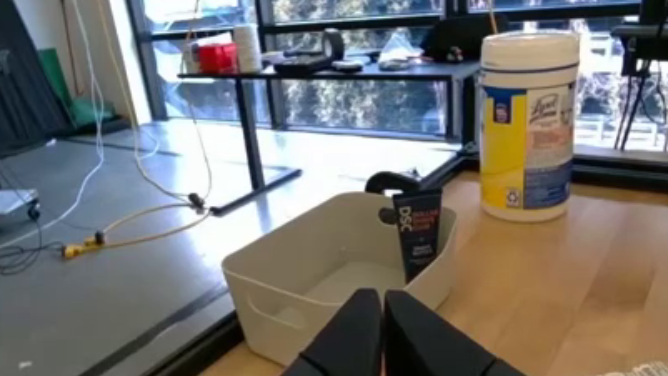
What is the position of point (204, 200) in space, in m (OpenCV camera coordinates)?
(-0.763, 0.076, 3.156)

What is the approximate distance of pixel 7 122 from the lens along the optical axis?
14.535 feet

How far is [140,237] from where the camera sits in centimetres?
279.4

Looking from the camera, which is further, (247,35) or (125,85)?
(125,85)

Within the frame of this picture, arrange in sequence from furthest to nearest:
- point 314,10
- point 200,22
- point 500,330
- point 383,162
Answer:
point 200,22 > point 314,10 > point 383,162 > point 500,330

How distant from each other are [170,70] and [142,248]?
8.249 feet

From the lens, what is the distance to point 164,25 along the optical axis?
465.9 cm

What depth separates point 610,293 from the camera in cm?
49.2

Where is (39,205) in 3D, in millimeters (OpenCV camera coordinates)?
(-1862, 112, 3362)

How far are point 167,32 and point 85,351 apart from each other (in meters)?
3.401

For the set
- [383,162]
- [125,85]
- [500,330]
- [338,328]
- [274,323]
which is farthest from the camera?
[125,85]

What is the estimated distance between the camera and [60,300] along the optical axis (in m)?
2.260

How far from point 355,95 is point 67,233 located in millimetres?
2075

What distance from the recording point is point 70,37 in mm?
4851

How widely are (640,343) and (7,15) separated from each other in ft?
17.159

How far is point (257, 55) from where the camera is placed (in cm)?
254.4

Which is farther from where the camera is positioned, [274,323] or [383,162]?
[383,162]

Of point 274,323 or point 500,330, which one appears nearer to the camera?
point 274,323

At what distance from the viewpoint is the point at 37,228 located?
9.936 ft

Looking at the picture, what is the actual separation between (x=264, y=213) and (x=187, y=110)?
2213mm

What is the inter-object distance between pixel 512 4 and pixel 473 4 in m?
0.235

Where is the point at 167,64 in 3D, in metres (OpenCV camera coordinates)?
(-1.456, -1.078, 4.748)

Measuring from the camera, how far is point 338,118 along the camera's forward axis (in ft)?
13.137
